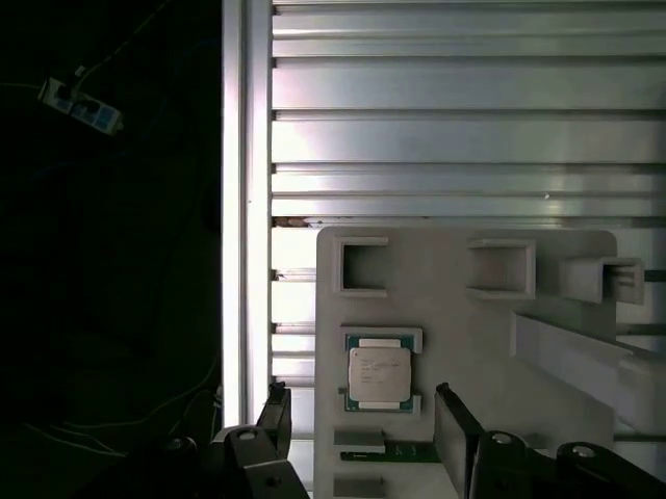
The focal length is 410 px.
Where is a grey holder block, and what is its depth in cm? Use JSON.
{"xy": [503, 269], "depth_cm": 29.4}
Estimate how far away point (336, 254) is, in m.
0.264
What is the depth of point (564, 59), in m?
0.299
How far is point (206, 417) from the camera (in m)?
1.148
